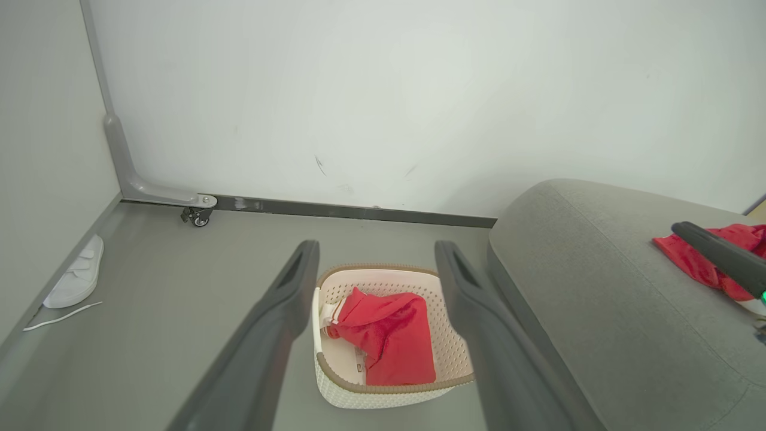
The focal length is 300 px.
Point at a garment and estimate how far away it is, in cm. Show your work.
Pixel: (381, 324)
Edge pixels: (342, 338), (430, 333)
Size in pixels = sqrt((430 - 342)^2 + (338 - 333)^2) = 88 px
Physical size: about 16.0 cm
Depth = focal length * physical size / size in pixels = 300 * 16.0 / 88 = 54.5 cm
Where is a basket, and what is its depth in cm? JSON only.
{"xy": [381, 280], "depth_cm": 59.2}
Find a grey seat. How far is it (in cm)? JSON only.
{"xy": [642, 336], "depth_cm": 44.4}
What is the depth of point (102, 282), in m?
0.562
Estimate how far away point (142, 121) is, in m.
0.627
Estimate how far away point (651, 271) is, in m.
0.472
